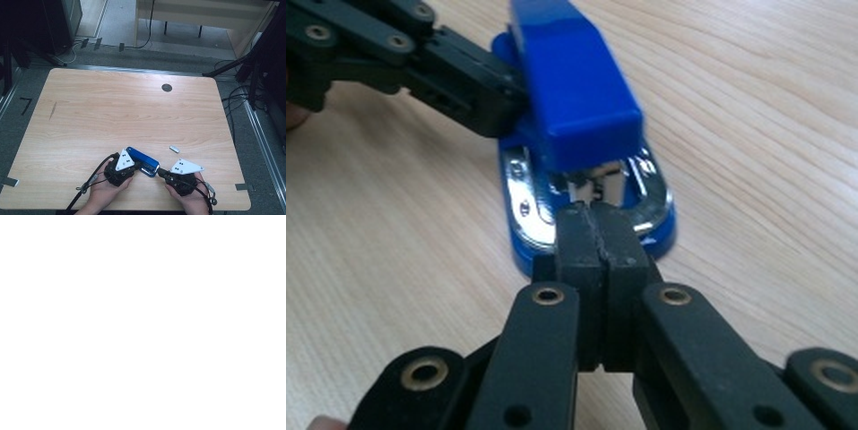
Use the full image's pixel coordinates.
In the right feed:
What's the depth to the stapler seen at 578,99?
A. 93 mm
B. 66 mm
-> A
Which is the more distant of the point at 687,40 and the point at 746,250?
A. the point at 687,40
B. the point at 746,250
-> A
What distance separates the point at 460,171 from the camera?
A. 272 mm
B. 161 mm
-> B
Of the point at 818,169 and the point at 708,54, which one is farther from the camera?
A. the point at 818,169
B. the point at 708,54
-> B
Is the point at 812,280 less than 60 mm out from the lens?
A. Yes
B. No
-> B
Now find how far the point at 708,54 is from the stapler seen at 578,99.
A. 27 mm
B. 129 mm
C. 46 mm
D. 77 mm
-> B
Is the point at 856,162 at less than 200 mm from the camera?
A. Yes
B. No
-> A
